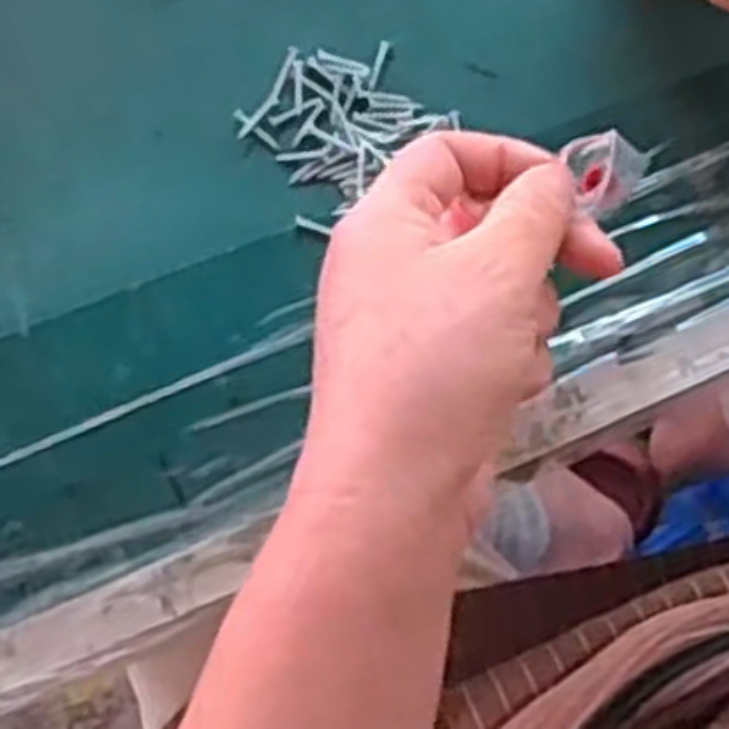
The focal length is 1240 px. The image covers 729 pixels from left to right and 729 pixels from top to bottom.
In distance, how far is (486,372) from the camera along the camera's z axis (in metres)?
0.318

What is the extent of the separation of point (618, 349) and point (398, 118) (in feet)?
0.386

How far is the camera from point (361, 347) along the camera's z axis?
0.321m

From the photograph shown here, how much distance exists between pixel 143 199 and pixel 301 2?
0.096 meters

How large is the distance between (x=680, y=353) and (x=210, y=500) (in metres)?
0.176

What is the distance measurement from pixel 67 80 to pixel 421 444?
0.812ft

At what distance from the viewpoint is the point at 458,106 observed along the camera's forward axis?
0.459m

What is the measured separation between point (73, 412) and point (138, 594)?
68 mm

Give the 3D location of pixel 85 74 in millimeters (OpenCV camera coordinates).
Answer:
(-107, -112, 478)

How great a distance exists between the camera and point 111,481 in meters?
0.458

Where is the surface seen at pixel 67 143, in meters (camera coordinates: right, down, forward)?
(-0.112, -0.085, 0.477)

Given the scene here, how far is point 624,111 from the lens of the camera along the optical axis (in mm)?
460

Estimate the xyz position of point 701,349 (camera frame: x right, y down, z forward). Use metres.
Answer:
(0.121, -0.005, 0.438)

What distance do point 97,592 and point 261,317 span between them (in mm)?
111

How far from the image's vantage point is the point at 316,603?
0.996 ft

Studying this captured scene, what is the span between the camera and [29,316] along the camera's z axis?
1.530 feet

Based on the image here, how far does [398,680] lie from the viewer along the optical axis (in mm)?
319

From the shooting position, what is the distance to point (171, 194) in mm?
468
